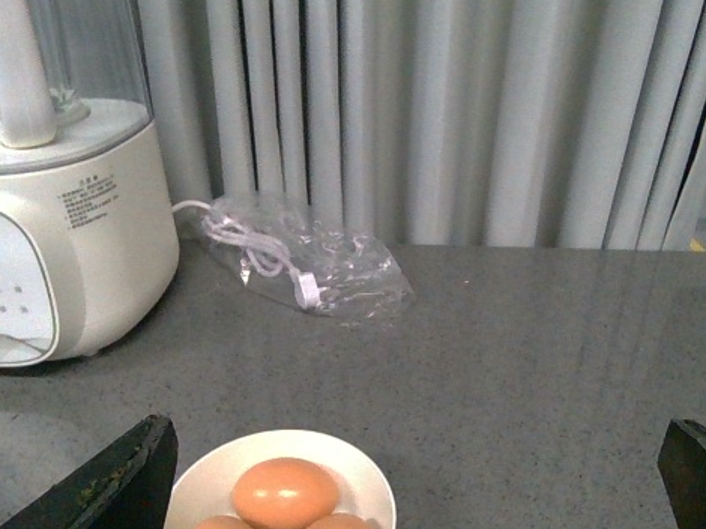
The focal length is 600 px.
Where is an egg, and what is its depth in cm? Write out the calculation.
Pixel: (284, 495)
Edges: (245, 520), (323, 469)
Size in the image = sqrt((323 - 245)^2 + (520 - 469)^2) = 93 px
True size: about 4.9 cm
Depth = focal length * true size / size in the image = 600 * 4.9 / 93 = 31.6 cm
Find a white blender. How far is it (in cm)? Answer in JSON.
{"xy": [30, 244], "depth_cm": 39.2}
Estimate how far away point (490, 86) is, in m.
0.626
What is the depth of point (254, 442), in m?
0.345
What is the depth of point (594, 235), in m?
0.681
